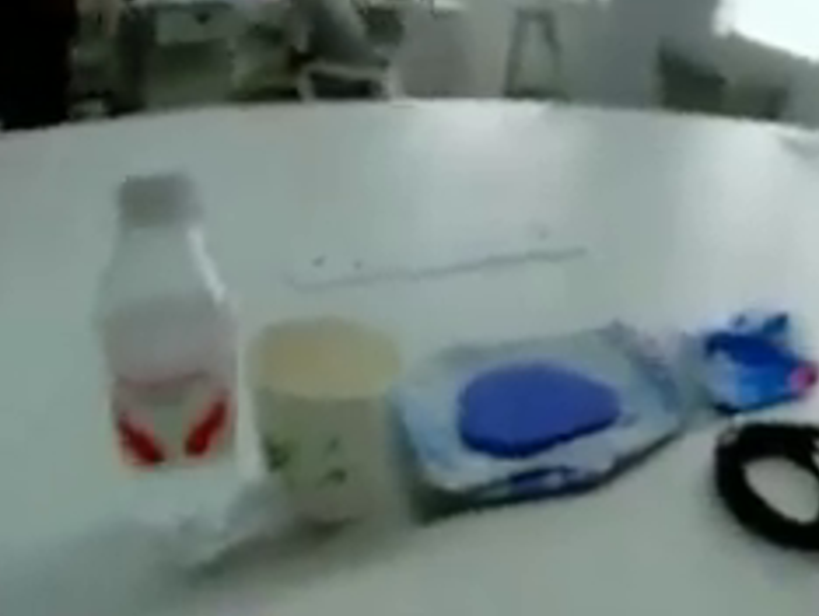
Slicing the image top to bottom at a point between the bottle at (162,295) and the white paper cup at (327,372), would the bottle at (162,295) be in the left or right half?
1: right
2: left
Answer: 2: left
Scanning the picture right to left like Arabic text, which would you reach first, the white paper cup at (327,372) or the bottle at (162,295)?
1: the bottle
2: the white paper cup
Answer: 2: the white paper cup
